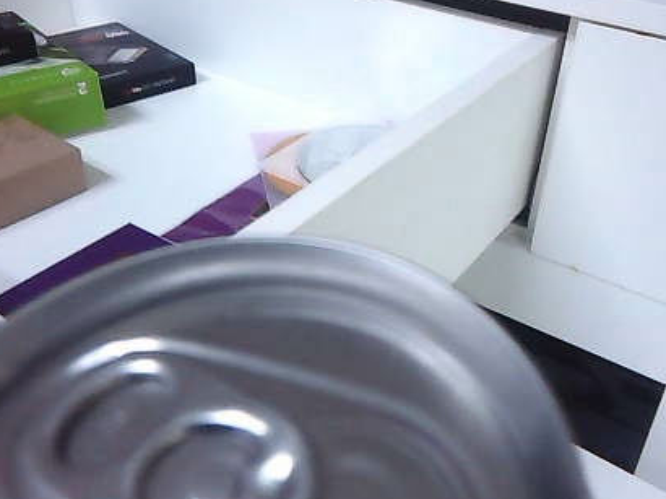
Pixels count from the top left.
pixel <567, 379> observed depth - 624 mm
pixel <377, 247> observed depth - 387 mm
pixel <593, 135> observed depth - 512 mm
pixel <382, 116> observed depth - 615 mm
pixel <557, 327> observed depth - 606 mm
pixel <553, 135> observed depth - 530 mm
